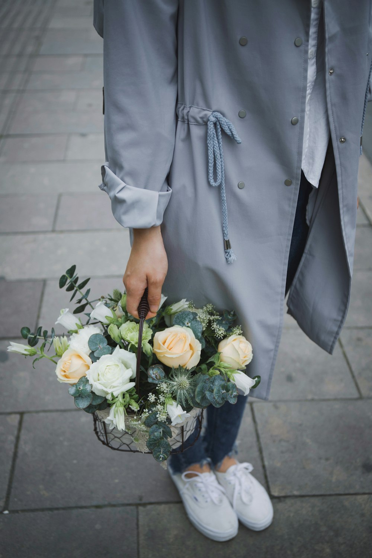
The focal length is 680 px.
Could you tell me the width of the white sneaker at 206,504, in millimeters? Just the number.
94
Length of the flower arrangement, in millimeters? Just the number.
400
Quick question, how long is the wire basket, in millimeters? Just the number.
285
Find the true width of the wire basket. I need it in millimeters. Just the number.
191
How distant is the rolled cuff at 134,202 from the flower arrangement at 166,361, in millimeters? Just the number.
256
